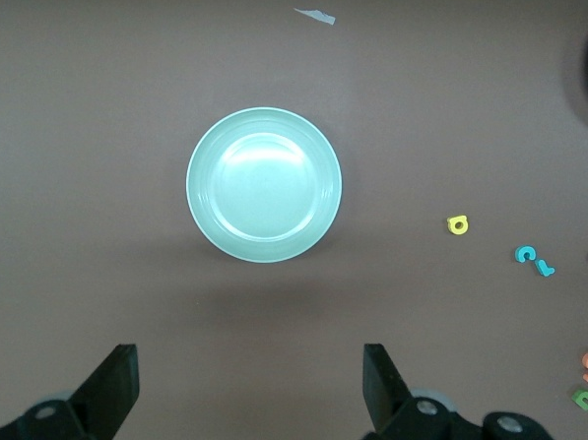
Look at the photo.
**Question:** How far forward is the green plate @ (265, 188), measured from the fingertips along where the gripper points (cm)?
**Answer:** around 34.8 cm

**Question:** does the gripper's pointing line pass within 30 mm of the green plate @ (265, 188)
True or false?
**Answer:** false

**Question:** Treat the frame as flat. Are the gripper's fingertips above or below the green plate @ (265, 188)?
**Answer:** below

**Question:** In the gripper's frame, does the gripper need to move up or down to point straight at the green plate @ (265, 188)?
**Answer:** up

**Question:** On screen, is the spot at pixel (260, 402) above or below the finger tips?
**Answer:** below

